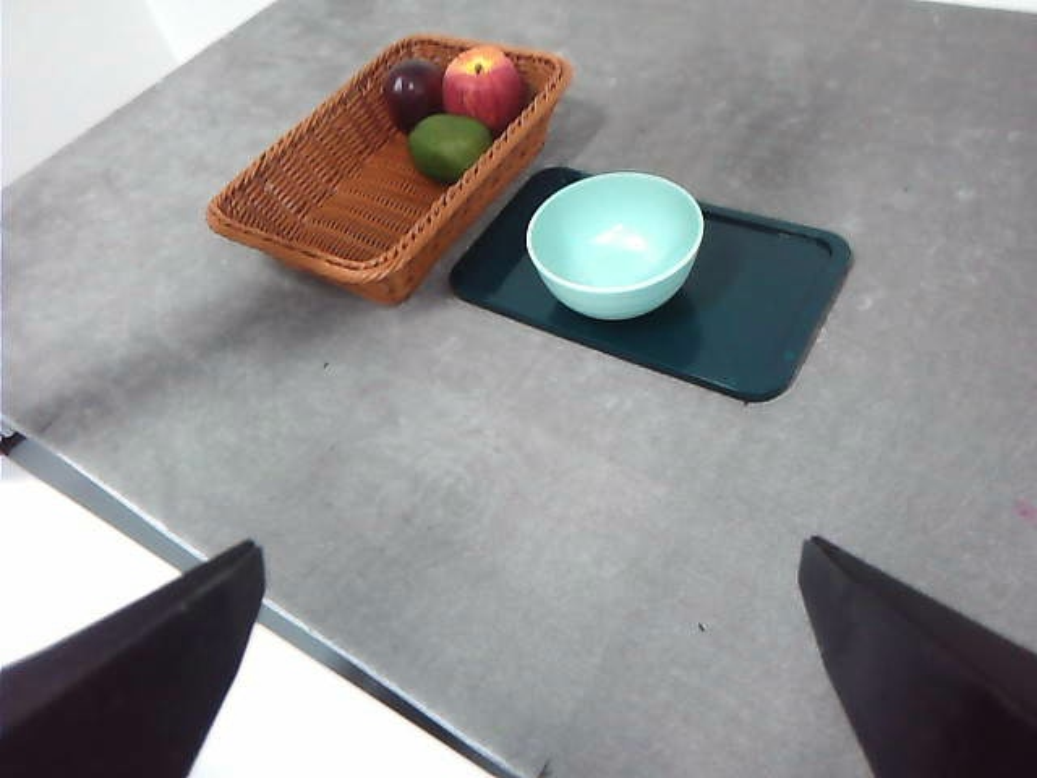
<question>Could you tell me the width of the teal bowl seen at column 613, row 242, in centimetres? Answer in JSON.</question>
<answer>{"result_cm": 12.0}</answer>
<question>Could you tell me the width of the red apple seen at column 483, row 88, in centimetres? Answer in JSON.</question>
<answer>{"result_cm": 7.0}</answer>
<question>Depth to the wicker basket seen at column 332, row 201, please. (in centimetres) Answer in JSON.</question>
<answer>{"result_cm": 64.3}</answer>
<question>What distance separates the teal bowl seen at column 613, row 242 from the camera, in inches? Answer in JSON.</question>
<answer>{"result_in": 21.5}</answer>
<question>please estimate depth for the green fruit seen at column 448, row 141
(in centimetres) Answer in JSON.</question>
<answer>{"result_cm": 59.1}</answer>
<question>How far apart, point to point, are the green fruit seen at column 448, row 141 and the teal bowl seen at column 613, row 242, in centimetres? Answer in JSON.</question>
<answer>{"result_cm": 16.3}</answer>
